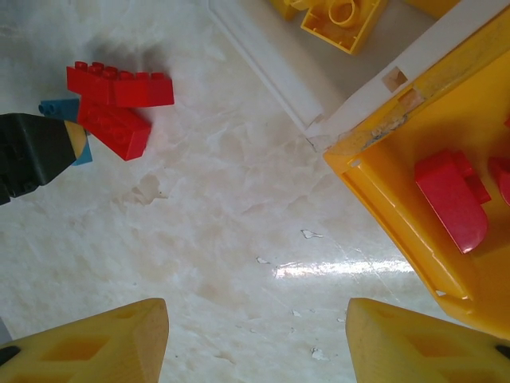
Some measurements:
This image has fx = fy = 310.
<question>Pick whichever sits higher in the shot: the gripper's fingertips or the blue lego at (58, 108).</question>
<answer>The blue lego at (58, 108)</answer>
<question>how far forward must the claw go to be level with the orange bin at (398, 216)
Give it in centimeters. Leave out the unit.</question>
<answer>7.2</answer>
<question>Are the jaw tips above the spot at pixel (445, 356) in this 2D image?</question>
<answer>Yep</answer>
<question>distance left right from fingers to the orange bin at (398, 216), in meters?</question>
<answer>right: 0.074</answer>
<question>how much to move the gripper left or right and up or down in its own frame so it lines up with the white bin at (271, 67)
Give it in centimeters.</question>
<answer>right: 0.9 and up: 6.1</answer>
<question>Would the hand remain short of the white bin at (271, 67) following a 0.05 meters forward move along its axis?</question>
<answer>Yep</answer>
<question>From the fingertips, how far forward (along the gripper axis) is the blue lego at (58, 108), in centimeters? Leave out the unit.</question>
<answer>23.4</answer>
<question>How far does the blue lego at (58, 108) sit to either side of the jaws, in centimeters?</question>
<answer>left: 18.7</answer>
